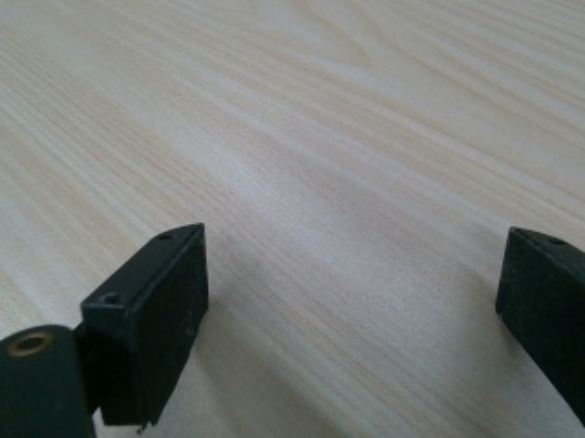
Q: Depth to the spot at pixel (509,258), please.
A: I'd estimate 8.5 cm.
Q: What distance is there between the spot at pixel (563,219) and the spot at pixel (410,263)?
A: I'd say 5.0 cm.
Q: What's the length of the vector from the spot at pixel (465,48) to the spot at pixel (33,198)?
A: Roughly 16.1 cm in a straight line.
